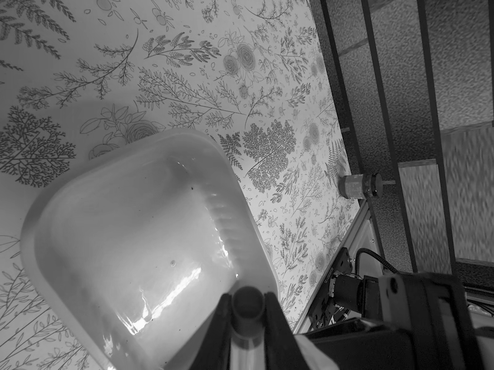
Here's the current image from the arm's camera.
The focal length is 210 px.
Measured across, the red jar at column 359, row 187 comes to two inches.
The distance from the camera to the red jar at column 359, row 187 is nineteen inches.
